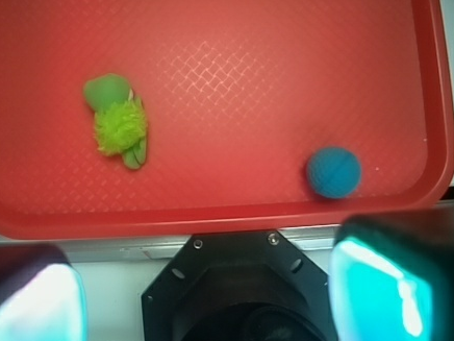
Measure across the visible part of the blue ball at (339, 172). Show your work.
Real span ≈ 4.2 cm
Edges: (305, 172), (360, 172)
Span in pixels = 360 - 305 = 55 px
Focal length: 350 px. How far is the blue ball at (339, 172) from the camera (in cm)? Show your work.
Distance from the camera = focal length · real span / span in pixels = 350 · 4.2 / 55 = 26.7 cm
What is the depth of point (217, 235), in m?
0.270
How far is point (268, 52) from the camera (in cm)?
29.4
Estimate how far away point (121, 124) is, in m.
0.266
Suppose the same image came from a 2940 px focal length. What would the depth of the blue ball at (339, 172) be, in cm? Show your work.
Distance from the camera = focal length · real span / span in pixels = 2940 · 4.2 / 55 = 224.5 cm
